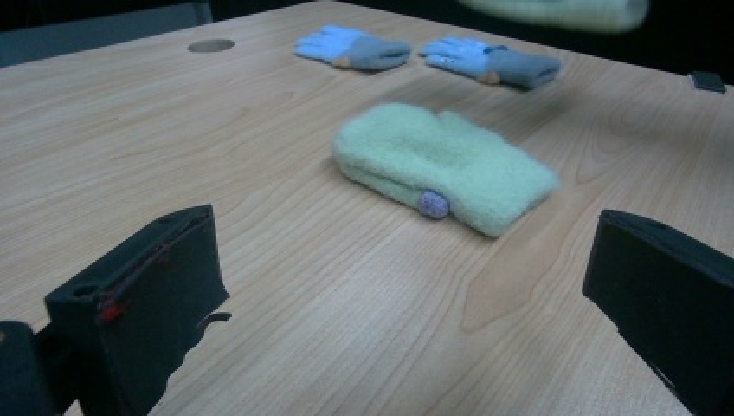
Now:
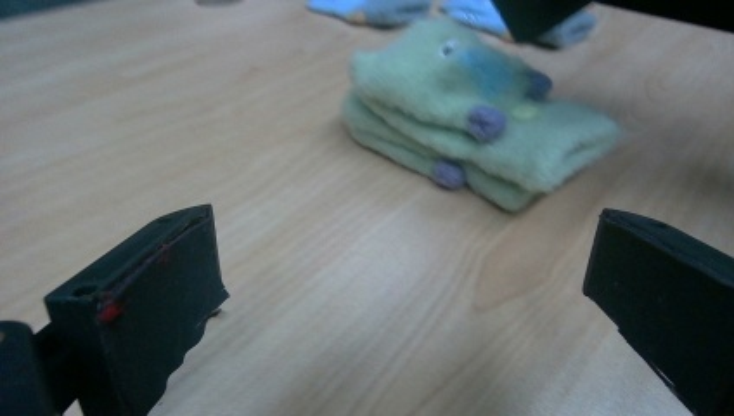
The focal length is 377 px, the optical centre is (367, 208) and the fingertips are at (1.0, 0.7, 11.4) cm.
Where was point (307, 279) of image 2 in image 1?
[302, 307]
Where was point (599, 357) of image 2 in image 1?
[581, 372]
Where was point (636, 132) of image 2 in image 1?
[603, 163]
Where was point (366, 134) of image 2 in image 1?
[355, 169]
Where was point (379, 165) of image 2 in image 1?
[368, 198]
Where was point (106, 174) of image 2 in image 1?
[103, 211]
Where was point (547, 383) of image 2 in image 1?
[534, 398]
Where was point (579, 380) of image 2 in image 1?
[563, 394]
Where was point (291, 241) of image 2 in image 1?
[286, 271]
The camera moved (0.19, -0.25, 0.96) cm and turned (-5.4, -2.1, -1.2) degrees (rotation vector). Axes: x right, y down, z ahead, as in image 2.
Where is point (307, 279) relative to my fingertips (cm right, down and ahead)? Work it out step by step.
Match in image 1: (302, 307)
Lens distortion: small
Without the rotation = (302, 307) rotated by (5.4, 2.1, 1.2) degrees = (316, 268)
Shift in y = 268 - 279 = -11 px
Pixels from centre = 268 - 208 = 60 px
Depth = (focal length * move down - pixels from centre * move ahead) / shift = (377 * (-0.25) - 60 * 0.96) / (-11) = (-94.25 - 57.6) / (-11) = -151.85 / (-11) = 13.8 cm
Right of the camera = (x - centre x) * depth / focal length = (307 - 367) * 13.8 / 377 = -2.2 cm
Down from the camera = (y - centre y) * depth / focal length = (279 - 208) * 13.8 / 377 = 2.6 cm
Offset = (right, down, depth) - fingertips = (-2.2, 2.6, 13.8) - (1.0, 0.7, 11.4) = (-3.2, 1.9, 2.4) cm
Between the fingers? no
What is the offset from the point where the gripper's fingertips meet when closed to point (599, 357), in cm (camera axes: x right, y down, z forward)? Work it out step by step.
Match in image 1: (581, 372)
Lens distortion: small
Without the rotation = (581, 372) rotated by (5.4, 2.1, 1.2) degrees = (588, 339)
Shift in y = 339 - 357 = -18 px
Pixels from centre = 339 - 208 = 131 px
Depth = (focal length * move down - pixels from centre * move ahead) / shift = (377 * (-0.25) - 131 * 0.96) / (-18) = (-94.25 - 125.76) / (-18) = -220.01 / (-18) = 12.2 cm
Right of the camera = (x - centre x) * depth / focal length = (599 - 367) * 12.2 / 377 = 7.5 cm
Down from the camera = (y - centre y) * depth / focal length = (357 - 208) * 12.2 / 377 = 4.8 cm
Offset = (right, down, depth) - fingertips = (7.5, 4.8, 12.2) - (1.0, 0.7, 11.4) = (6.5, 4.1, 0.8) cm
Between the fingers? no
